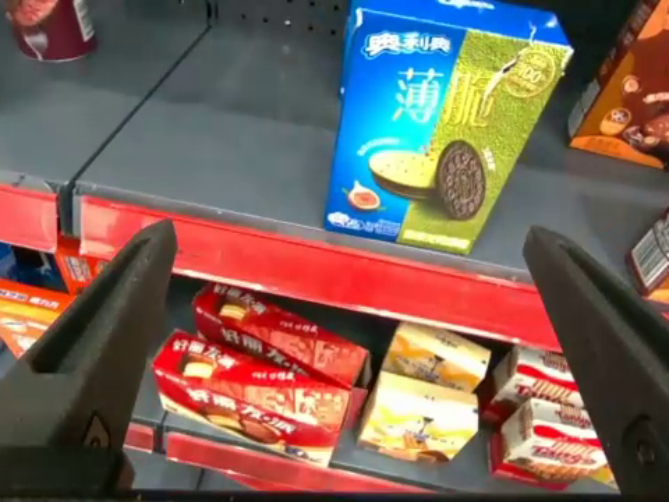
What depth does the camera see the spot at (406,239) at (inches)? I'd estimate 10.3 inches.
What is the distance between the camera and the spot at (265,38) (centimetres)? It's 44.7 centimetres away.
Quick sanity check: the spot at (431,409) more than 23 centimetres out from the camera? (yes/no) Yes.
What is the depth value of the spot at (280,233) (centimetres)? Around 27.7 centimetres.
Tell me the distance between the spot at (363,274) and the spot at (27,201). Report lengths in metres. Roughly 0.217 metres.
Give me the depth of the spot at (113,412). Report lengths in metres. The depth is 0.082 metres.
